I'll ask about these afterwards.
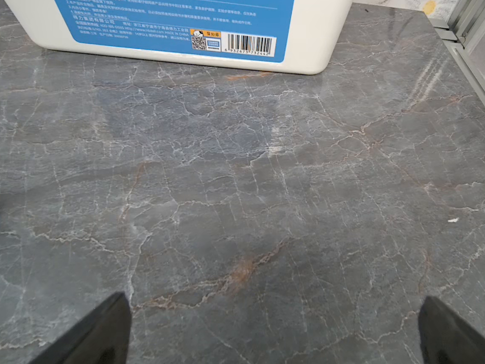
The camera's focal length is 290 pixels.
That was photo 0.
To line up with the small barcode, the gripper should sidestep left.
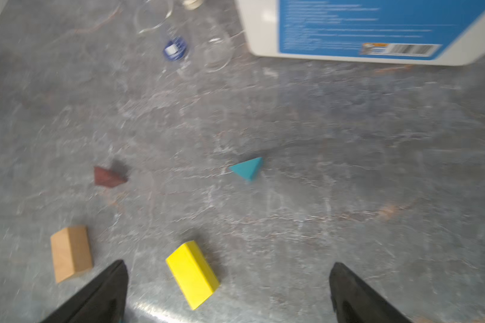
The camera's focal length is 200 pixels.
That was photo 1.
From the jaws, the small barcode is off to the right as seen in the photo.
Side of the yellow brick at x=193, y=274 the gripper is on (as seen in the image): right
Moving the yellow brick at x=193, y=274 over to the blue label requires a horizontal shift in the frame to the right.
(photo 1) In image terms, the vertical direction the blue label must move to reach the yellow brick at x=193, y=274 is down.
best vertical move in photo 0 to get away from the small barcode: down
